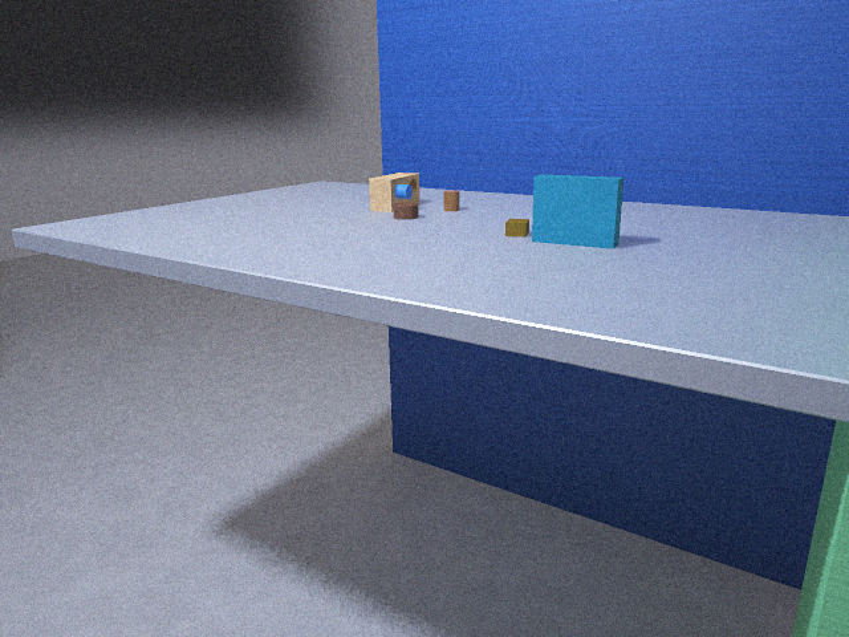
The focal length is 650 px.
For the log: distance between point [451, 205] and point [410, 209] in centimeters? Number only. 10.0
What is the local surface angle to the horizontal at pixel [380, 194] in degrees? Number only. 90
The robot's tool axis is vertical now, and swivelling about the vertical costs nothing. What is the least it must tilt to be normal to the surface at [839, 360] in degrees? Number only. 0
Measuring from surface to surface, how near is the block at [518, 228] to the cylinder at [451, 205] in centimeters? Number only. 20.2
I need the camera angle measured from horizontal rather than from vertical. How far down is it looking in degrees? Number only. 18
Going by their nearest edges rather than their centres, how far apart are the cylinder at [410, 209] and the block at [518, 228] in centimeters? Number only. 18.2
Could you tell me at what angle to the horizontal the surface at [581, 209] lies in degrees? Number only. 90
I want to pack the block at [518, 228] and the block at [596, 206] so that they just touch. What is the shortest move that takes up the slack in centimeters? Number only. 1.8
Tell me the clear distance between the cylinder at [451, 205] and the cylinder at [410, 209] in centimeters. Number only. 6.8
